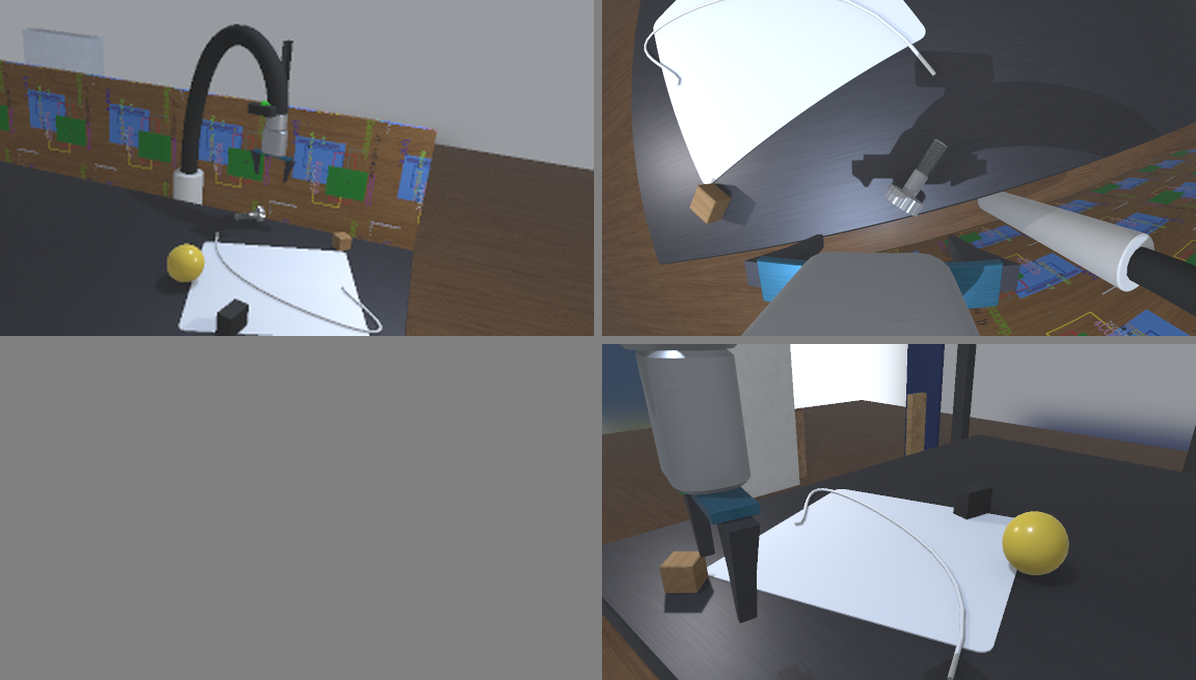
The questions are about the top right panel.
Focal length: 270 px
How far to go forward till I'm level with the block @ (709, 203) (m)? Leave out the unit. 0.085
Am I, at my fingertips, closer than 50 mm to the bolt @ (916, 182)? no
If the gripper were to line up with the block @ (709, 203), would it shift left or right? left
